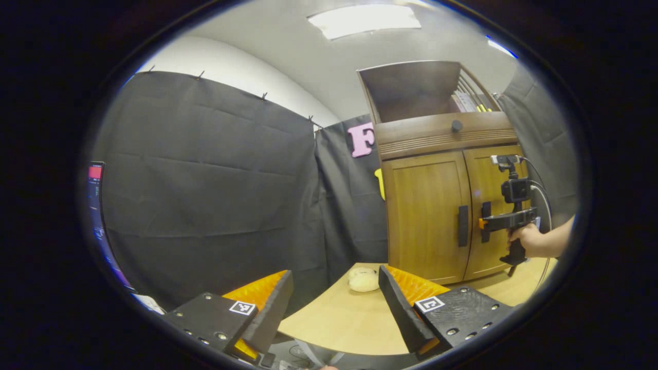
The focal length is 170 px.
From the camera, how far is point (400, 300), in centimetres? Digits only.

7.0

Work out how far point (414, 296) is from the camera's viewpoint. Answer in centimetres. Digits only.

7.1

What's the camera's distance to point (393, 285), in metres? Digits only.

0.090

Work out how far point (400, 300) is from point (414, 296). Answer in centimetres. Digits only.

1.0

